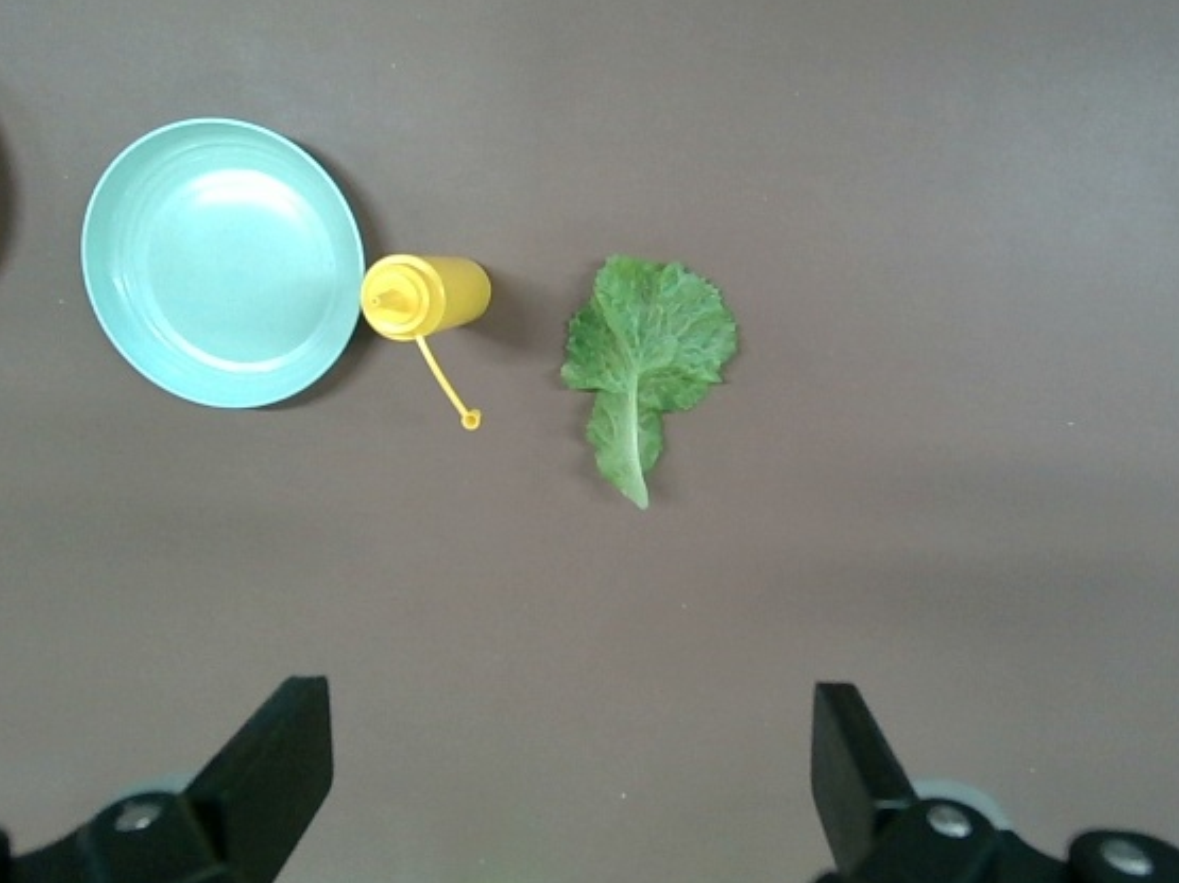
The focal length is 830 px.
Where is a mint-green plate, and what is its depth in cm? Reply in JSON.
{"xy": [219, 238], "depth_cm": 58.0}
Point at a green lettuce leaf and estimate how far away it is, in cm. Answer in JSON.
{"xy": [655, 334], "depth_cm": 57.7}
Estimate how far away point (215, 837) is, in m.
0.112
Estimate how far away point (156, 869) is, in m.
0.095
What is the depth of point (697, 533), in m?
0.620
